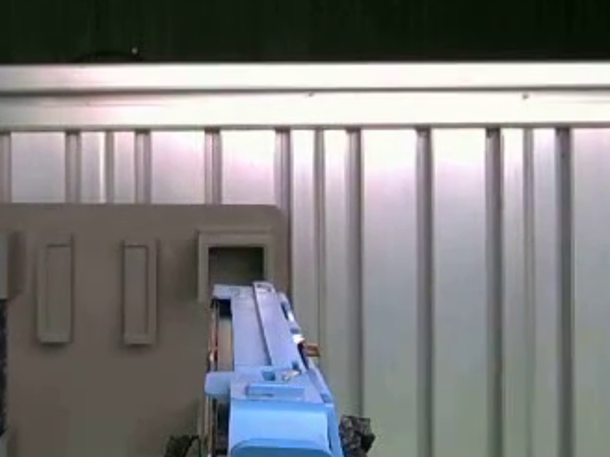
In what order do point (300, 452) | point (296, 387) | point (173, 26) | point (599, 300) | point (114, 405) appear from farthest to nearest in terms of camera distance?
point (173, 26) → point (599, 300) → point (114, 405) → point (296, 387) → point (300, 452)

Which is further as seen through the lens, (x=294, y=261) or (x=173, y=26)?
(x=173, y=26)

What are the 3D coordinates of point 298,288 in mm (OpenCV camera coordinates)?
(-4, 33, 421)

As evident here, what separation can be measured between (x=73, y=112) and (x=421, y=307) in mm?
225

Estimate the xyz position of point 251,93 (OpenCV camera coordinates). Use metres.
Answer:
(-0.030, -0.076, 0.409)

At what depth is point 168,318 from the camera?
40.5 cm

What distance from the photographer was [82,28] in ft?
3.809

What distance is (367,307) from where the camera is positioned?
427 mm

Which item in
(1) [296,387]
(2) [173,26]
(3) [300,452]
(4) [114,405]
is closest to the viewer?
(3) [300,452]

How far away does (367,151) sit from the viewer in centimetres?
42.0

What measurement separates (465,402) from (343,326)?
0.269ft

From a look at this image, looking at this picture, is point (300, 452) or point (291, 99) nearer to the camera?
point (300, 452)

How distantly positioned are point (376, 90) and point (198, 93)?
0.101 metres

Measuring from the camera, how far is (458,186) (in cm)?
42.7

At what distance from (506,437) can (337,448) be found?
1.102ft

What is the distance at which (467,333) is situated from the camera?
0.435 m

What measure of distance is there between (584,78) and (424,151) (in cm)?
9.9

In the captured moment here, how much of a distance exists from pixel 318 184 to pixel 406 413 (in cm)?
13.8

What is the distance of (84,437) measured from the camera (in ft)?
1.337

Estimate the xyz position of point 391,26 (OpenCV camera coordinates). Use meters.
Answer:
(0.142, -0.333, 1.213)

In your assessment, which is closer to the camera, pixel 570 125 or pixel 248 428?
pixel 248 428

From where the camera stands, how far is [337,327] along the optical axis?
0.426 m

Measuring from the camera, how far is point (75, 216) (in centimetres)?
39.6
